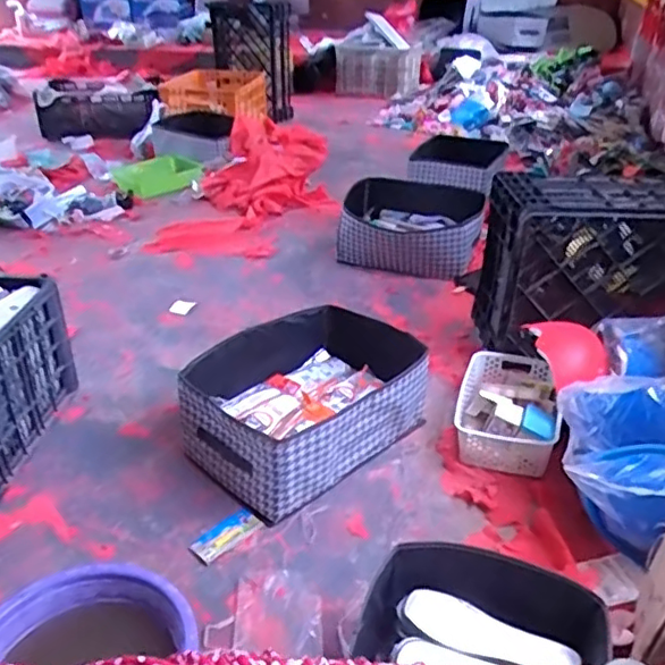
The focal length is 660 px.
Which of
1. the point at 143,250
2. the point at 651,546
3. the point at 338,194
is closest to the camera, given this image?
the point at 651,546

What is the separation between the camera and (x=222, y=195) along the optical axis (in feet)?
8.643

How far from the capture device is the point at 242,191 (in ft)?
8.507

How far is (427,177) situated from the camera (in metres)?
2.650

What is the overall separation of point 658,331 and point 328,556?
2.682 ft

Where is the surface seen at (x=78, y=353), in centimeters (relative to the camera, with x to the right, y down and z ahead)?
(-64.4, 5.3, 167.1)

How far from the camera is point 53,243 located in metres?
2.307

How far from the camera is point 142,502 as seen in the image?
4.083 ft

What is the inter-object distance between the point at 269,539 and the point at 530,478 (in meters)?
0.519

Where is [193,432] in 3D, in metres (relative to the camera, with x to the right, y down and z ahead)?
(-0.263, 0.190, 1.243)

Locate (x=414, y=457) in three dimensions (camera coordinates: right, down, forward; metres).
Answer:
(0.165, 0.251, 1.319)

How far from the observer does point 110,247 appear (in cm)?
226.9

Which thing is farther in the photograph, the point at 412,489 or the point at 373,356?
the point at 373,356

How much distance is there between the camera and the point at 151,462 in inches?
52.82

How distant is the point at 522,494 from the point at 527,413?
16.9cm

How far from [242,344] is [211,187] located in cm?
150.8

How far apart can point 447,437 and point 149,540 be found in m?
0.617

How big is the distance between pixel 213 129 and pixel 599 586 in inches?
92.94

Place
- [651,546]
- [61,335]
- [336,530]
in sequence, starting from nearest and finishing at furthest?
[651,546] → [336,530] → [61,335]

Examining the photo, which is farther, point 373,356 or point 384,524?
point 373,356

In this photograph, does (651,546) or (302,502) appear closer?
(651,546)

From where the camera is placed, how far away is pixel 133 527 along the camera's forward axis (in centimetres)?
117.6

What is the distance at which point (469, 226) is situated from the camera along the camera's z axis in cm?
201.1
